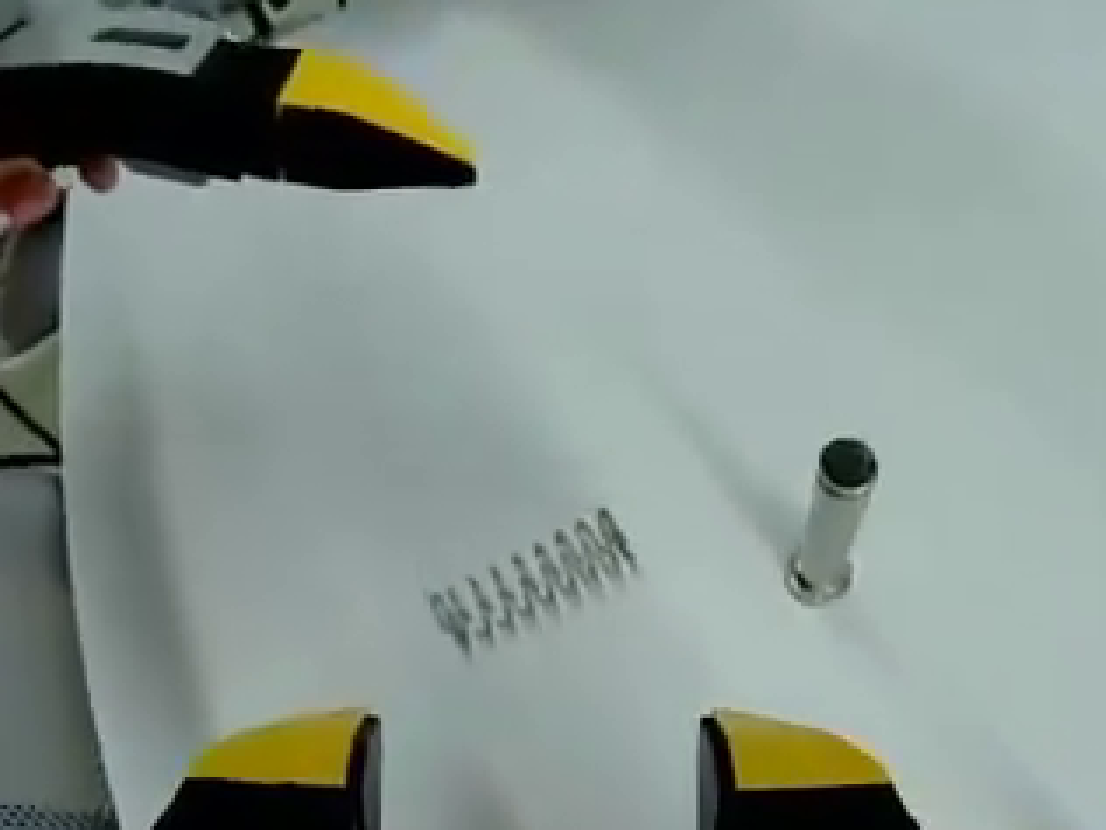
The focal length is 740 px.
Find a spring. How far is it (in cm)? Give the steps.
Position in the image: (526, 590)
Opposite edges: (444, 631), (629, 539)
Apparent span = √((629 − 444)² + (631 − 539)²) = 207 px
True span ≈ 5.4 cm
Depth = focal length × true span ÷ apparent span = 740 × 5.4 ÷ 207 = 19.3 cm
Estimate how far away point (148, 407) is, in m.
0.265
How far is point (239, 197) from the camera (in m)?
0.336
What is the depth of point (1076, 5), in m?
0.288
